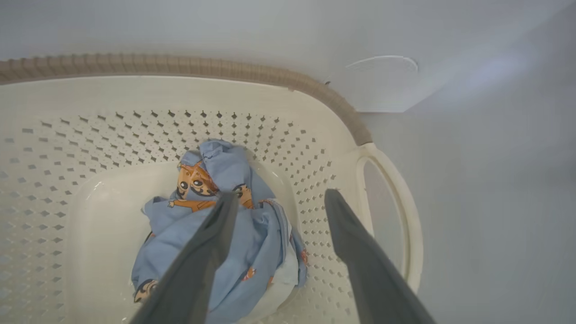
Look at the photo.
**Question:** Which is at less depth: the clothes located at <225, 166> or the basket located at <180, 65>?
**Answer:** Closer: the basket

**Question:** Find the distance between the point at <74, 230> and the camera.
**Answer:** Close to 22.1 centimeters.

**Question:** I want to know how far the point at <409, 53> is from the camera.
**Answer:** That's 19.5 centimeters.

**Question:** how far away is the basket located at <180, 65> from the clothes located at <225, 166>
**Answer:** roughly 11.0 centimeters

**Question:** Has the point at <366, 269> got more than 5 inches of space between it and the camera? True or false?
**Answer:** false

